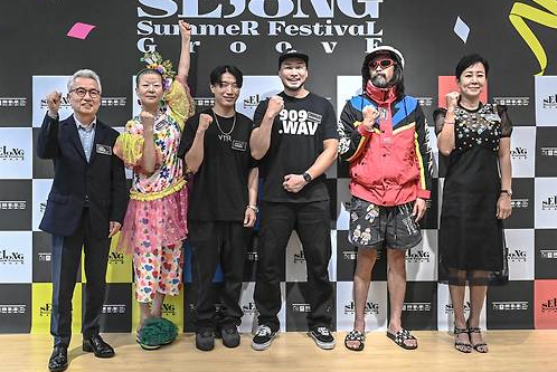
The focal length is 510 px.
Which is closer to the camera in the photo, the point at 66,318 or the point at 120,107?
the point at 66,318

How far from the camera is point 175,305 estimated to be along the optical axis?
3110mm

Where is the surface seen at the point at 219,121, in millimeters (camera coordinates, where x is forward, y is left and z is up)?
(2789, 319, 352)

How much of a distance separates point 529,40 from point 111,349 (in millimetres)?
3002

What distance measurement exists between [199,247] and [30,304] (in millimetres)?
1183

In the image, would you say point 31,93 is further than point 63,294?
Yes

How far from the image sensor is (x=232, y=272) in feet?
9.25

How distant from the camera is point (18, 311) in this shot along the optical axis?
10.2ft

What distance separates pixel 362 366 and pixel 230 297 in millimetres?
791

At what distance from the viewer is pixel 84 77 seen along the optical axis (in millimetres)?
2541

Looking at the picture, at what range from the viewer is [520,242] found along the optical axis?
316 centimetres

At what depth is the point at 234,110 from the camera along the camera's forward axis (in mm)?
2899

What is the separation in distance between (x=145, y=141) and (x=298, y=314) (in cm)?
138

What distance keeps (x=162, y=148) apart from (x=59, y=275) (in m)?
0.82

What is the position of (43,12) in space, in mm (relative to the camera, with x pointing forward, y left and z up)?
(3075, 1412, 1040)

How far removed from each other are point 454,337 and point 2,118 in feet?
9.76

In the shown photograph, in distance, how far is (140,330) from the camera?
2831 mm

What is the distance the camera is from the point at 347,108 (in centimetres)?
292

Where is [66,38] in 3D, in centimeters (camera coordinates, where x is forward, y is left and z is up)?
(308, 127, 89)

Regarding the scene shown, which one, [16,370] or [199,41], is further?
[199,41]

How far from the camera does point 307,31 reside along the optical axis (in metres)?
3.12
